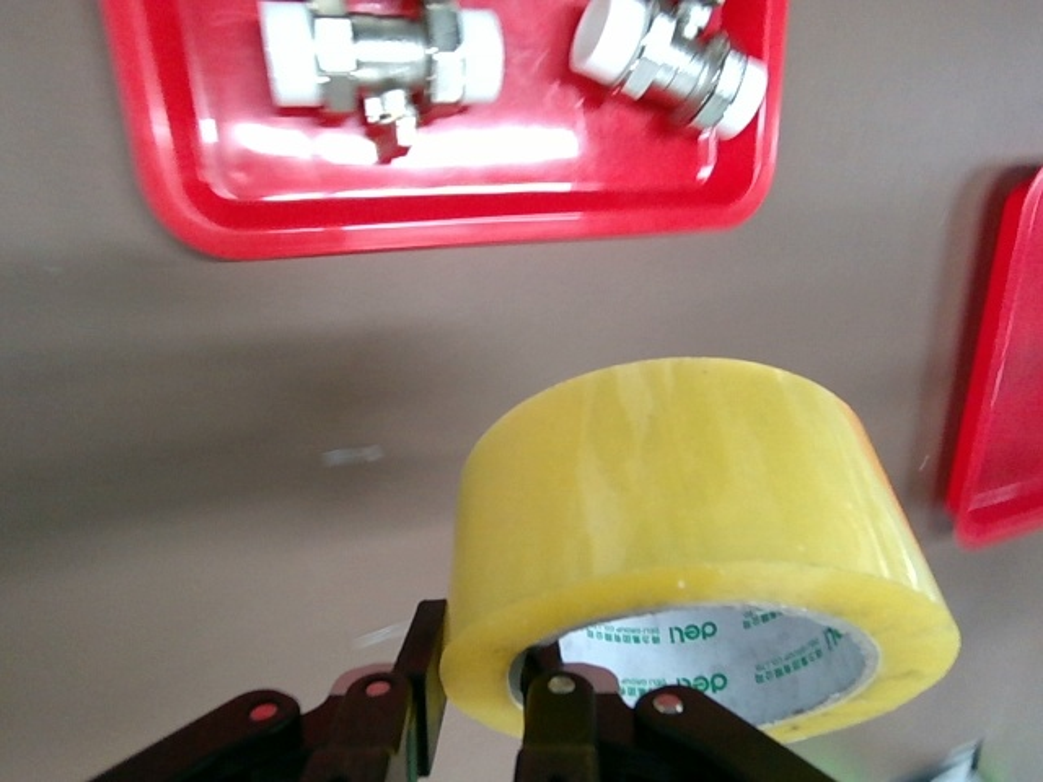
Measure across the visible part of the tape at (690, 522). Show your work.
Physical size ≈ 9.0 cm
Edges: (455, 542), (921, 553)
Apparent size = √((921 - 455)² + (553 - 542)²) = 466 px
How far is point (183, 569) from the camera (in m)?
0.353
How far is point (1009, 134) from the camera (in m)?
0.476
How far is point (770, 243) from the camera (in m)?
0.428
